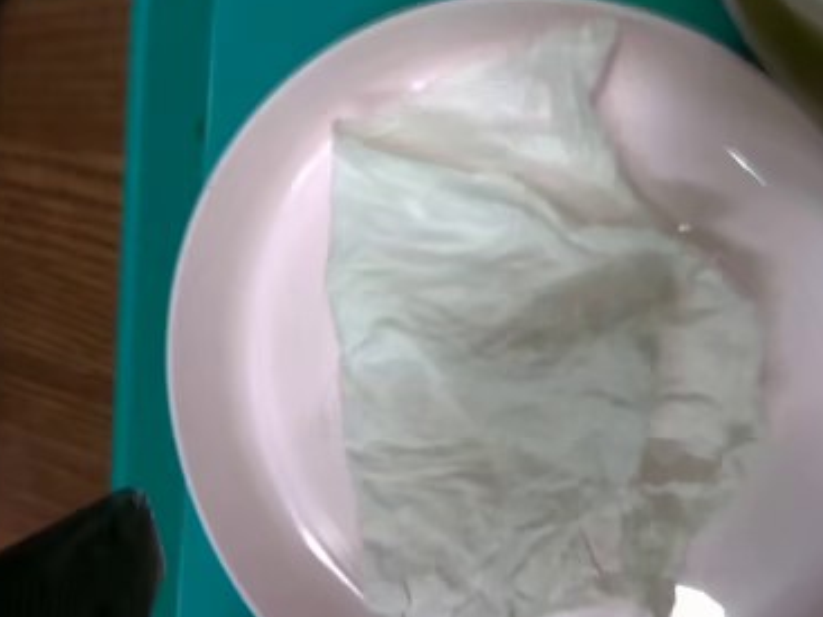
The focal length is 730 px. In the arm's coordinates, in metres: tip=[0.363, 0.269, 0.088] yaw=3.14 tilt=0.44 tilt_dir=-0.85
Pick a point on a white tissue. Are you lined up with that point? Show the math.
White tissue: pixel (548, 335)
Spot straight below the gripper: (599, 385)
Gap right in the picture ≈ -0.012 m
Gap up in the picture ≈ 0.011 m
Picture right, in the arm's axes = (cos(yaw), sin(yaw)) = (cos(3.14), sin(3.14)) = (-1.000, 0.002)
Picture up, in the arm's axes = (-sin(yaw), cos(yaw)) = (-0.002, -1.000)
Move = gap right × picture right + gap up × picture up = -0.012 × (-1.000, 0.002) + 0.011 × (-0.002, -1.000) = (0.012, -0.011) m
New position = tip + move = (0.363, 0.269) + (0.012, -0.011) = (0.375, 0.258) m
Distance to move = √(0.012² + (-0.011)²) = 0.016 m
Lined up (within 0.02 m)? 0.016 < 0.02, so yes
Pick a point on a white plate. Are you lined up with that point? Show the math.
White plate: pixel (792, 214)
Spot straight below the gripper: (599, 385)
Gap right in the picture ≈ 0.039 m
Gap up in the picture ≈ 0.040 m
Picture right, in the arm's axes = (cos(yaw), sin(yaw)) = (cos(3.14), sin(3.14)) = (-1.000, 0.002)
Picture up, in the arm's axes = (-sin(yaw), cos(yaw)) = (-0.002, -1.000)
Move = gap right × picture right + gap up × picture up = 0.039 × (-1.000, 0.002) + 0.040 × (-0.002, -1.000) = (-0.039, -0.040) m
New position = tip + move = (0.363, 0.269) + (-0.039, -0.040) = (0.324, 0.229) m
Distance to move = √((-0.039)² + (-0.040)²) = 0.056 m
Lined up (within 0.02 m)? 0.056 ≥ 0.02, so no
